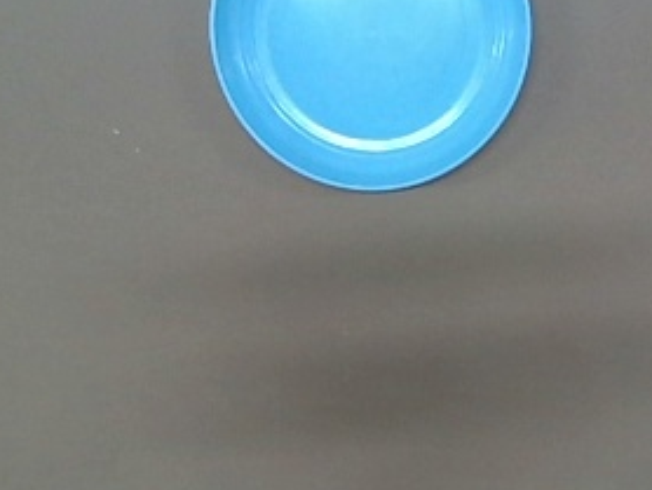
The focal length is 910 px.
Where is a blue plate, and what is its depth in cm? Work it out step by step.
Position in the image: (369, 5)
Endpoints: (212, 29), (531, 29)
Size in pixels = 531 - 212 = 319 px
True size ~ 19.7 cm
Depth = focal length * true size / size in pixels = 910 * 19.7 / 319 = 56.2 cm
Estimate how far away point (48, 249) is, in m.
0.61
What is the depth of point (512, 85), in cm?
56.6
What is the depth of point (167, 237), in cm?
60.8
